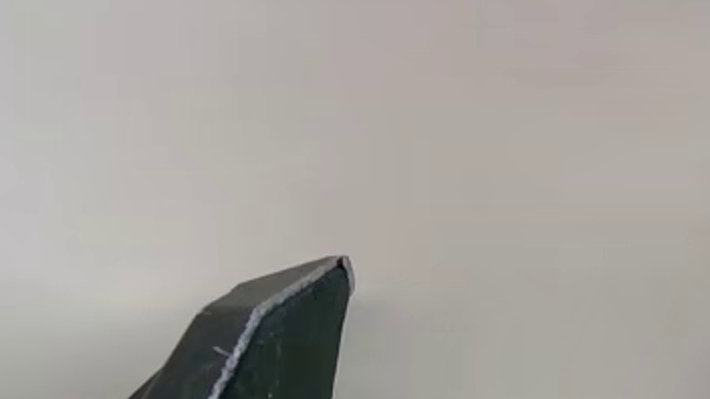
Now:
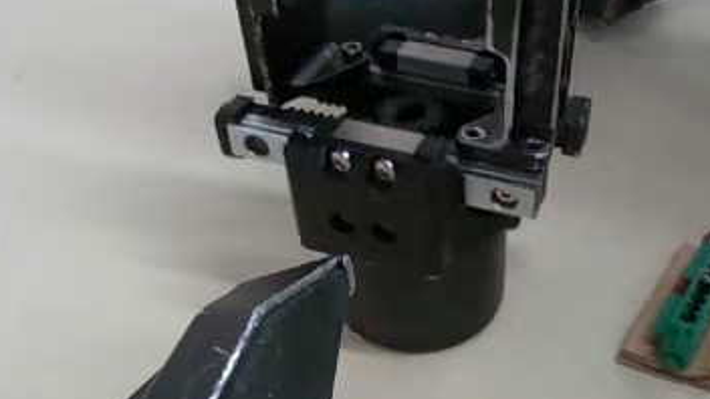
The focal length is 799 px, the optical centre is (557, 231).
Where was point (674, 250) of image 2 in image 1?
out of view
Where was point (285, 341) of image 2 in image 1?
on the gripper
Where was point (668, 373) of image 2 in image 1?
out of view
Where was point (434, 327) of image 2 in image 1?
out of view
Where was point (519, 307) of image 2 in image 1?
out of view
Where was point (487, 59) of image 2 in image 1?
out of view
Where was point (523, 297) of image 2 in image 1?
out of view
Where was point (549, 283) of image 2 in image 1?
out of view
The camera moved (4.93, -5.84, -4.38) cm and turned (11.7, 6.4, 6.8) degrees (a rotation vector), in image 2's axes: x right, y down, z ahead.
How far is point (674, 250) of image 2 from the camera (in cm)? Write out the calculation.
In image 1: out of view, so can't triangulate
Depth by eye ≈ 24.8 cm
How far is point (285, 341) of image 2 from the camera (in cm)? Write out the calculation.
In image 1: it moves with the camera, so can't triangulate
Depth by eye ≈ 7.9 cm
